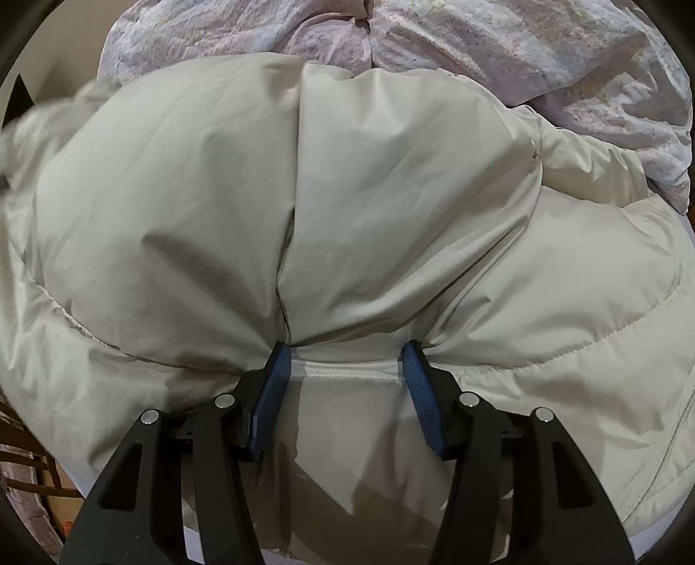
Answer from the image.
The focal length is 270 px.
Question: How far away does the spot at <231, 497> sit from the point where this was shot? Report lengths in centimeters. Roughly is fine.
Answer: 4

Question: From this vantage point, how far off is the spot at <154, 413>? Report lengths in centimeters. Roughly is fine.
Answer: 6

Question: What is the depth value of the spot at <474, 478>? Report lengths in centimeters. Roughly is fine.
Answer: 4

